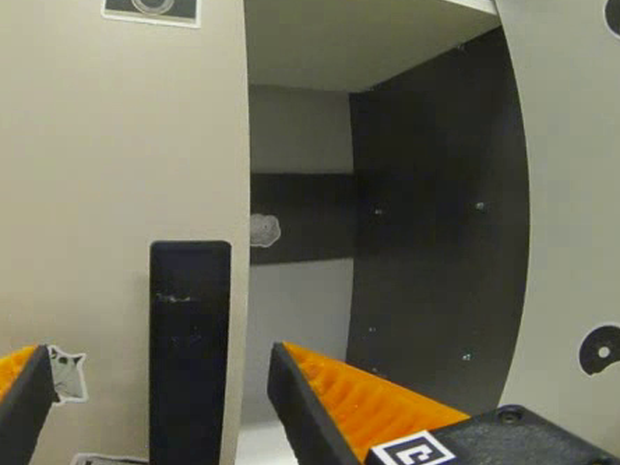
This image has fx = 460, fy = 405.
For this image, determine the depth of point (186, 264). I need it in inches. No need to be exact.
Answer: 7 inches.
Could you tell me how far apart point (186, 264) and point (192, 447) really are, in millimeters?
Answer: 100 millimeters.
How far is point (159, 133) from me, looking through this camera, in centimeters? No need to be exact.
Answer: 19 centimeters.
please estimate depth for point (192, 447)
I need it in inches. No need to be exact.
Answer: 7 inches.
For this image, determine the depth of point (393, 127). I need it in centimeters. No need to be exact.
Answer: 49 centimeters.
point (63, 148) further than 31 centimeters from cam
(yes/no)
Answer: No.
